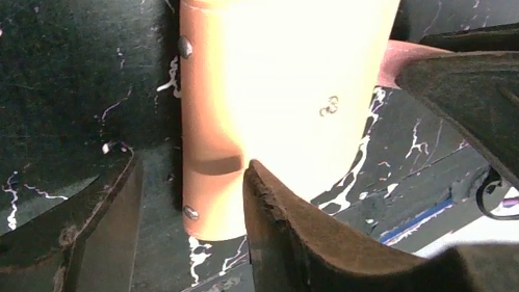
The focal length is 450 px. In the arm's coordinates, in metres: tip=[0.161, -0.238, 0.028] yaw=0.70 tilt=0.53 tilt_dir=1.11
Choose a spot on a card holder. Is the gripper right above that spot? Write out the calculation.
Card holder: pixel (283, 44)
Where the gripper would land: (184, 157)
Error right in the image ≈ 0.025 m
Error up in the image ≈ 0.043 m
Image right, in the arm's axes = (cos(yaw), sin(yaw)) = (cos(0.70), sin(0.70)) = (0.765, 0.644)
Image up, in the arm's axes = (-sin(yaw), cos(yaw)) = (-0.644, 0.765)
Move = error right * image right + error up * image up = 0.025 * (0.765, 0.644) + 0.043 * (-0.644, 0.765) = (-0.009, 0.049) m
Goal = tip + move = (0.161, -0.238) + (-0.009, 0.049) = (0.152, -0.189) m
Distance to move = sqrt((-0.009)^2 + 0.049^2) = 0.050 m
Lined up (within 0.02 m)? 0.050 >= 0.02, so no
